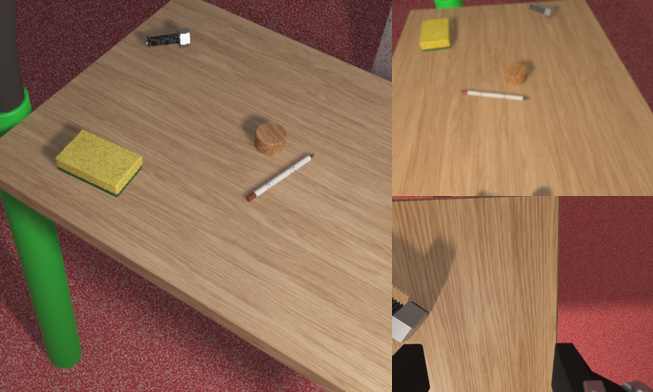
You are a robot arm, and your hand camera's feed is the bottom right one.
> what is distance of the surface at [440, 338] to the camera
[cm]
19.0cm
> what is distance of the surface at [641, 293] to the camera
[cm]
116.7cm
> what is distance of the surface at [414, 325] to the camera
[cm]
15.4cm
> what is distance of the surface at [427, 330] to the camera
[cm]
18.7cm
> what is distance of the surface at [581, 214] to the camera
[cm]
101.3cm
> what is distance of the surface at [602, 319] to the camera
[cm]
122.1cm
